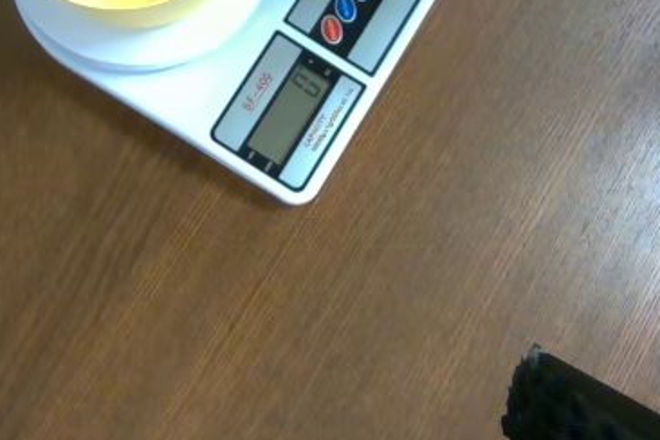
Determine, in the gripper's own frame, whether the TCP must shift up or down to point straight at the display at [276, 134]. down
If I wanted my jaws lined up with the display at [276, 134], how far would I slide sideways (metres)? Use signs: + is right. 0.015
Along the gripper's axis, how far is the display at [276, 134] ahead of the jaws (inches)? 8.1
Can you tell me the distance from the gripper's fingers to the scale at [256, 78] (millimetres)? 224
